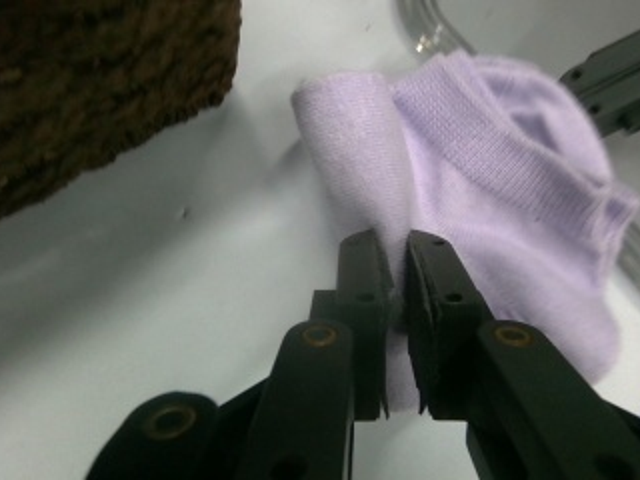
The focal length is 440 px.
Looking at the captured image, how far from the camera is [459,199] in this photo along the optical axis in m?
0.105

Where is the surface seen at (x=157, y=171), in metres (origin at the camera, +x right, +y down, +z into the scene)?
(-0.044, -0.019, 0.120)

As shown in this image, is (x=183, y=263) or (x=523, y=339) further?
(x=183, y=263)

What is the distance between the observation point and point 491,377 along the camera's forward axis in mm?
59

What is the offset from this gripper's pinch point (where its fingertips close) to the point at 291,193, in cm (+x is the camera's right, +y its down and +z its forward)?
(-2.6, -2.1, 1.5)

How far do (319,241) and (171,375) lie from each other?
0.170 feet

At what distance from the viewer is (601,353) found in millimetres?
92

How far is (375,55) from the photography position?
0.147 m

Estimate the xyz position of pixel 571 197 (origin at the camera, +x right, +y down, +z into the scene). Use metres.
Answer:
(0.059, -0.010, 0.097)

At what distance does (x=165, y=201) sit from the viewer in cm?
11.9

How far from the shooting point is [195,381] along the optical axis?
0.110 meters

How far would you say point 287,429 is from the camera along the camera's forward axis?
51mm

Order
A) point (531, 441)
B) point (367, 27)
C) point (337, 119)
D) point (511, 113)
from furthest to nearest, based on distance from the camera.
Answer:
point (367, 27)
point (511, 113)
point (337, 119)
point (531, 441)

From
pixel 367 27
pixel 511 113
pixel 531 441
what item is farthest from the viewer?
pixel 367 27

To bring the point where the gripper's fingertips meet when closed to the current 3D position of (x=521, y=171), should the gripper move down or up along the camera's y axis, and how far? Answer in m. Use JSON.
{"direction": "up", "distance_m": 0.024}

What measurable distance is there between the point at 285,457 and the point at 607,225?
0.092 metres

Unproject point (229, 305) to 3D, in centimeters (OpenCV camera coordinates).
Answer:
(-2.4, 1.7, 11.6)

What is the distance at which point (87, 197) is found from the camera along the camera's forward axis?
0.376 ft

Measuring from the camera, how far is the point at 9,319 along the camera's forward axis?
0.343 ft

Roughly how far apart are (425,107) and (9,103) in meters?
0.086

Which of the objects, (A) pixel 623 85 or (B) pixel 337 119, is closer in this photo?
(B) pixel 337 119

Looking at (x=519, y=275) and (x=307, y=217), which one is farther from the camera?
(x=307, y=217)

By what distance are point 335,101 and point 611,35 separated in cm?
16.1

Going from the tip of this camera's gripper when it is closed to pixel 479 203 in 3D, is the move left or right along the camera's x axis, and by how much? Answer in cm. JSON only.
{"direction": "right", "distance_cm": 2.2}

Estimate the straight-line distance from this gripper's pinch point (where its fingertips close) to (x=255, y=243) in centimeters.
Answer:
3.7

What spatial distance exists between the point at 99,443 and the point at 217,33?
98 millimetres

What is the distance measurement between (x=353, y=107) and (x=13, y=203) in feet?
0.258
